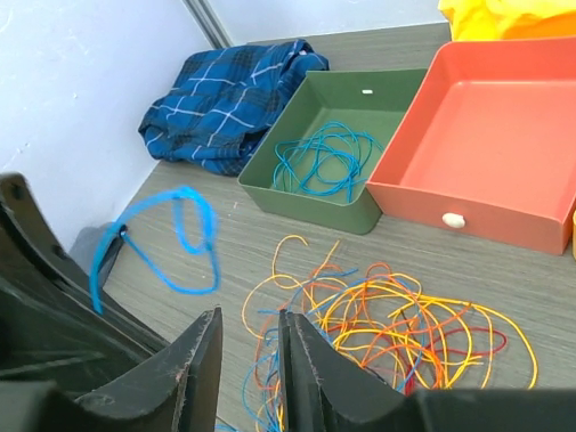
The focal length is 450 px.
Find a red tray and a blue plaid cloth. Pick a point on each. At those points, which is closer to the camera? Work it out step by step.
Red tray: at (494, 154), depth ≈ 47.0 cm
Blue plaid cloth: at (228, 95), depth ≈ 74.4 cm
Compare the depths: 47.0 < 74.4
Answer: red tray
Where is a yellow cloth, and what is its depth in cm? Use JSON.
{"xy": [477, 17], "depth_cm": 49.9}
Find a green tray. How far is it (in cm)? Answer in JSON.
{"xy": [367, 100], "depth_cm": 59.9}
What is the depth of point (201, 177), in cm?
72.9
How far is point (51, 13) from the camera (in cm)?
69.1
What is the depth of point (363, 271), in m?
0.488
